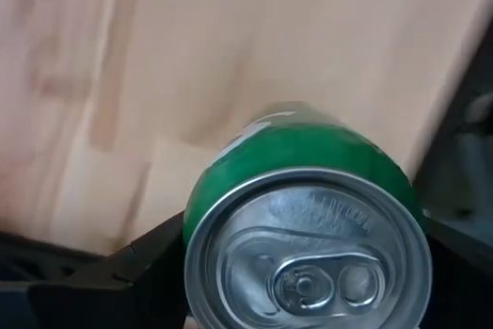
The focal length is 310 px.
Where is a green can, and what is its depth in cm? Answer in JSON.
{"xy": [308, 222], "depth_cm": 7.0}
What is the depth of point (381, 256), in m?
0.072
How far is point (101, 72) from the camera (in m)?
0.195
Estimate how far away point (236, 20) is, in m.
0.194
